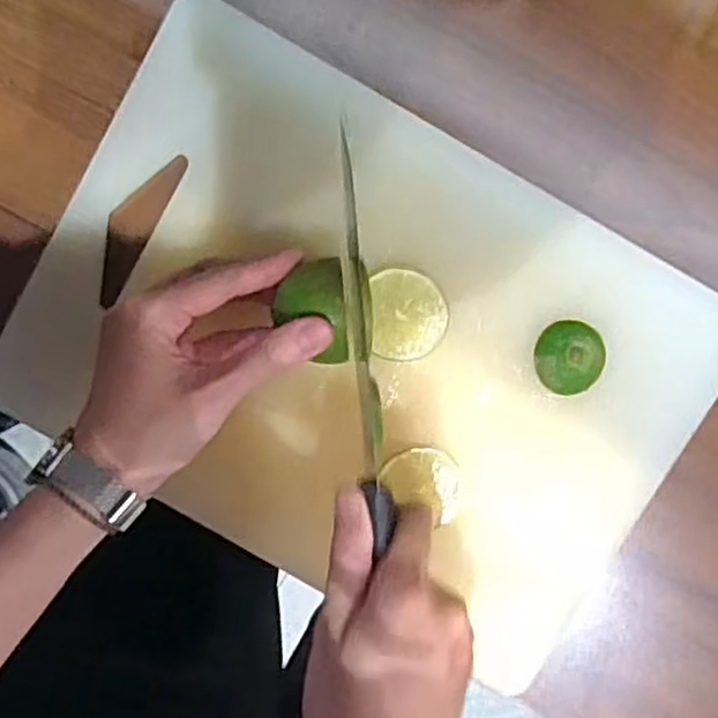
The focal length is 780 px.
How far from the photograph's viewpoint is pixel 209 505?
43.7 cm

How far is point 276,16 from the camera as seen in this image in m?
0.406

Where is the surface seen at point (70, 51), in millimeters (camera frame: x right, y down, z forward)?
(-153, -163, 411)

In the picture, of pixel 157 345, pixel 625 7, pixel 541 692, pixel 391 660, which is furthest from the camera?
pixel 541 692

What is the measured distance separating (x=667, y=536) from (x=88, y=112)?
15.22 inches

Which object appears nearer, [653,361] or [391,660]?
[391,660]

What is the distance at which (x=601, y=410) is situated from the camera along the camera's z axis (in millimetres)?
411

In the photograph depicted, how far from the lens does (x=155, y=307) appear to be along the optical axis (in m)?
0.355

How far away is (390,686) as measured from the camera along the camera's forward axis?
0.313m

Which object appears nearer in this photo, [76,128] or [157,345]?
[157,345]

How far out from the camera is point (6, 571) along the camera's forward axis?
321 millimetres

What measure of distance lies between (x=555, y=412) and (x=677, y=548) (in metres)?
0.102

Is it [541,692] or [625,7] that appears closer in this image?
[625,7]

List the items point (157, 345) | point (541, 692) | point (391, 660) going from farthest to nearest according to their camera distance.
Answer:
point (541, 692), point (157, 345), point (391, 660)

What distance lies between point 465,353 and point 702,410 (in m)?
0.128

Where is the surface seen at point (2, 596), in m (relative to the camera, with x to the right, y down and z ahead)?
(-0.144, 0.096, 0.320)

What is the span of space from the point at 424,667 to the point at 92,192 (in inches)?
11.35

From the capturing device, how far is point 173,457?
0.348 meters

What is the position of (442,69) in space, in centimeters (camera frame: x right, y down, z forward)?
(4.4, -15.1, 40.3)

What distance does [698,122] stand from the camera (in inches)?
15.73

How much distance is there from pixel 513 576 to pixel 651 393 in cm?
12.3

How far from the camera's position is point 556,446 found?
0.414 metres

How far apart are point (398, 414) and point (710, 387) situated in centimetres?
16.4
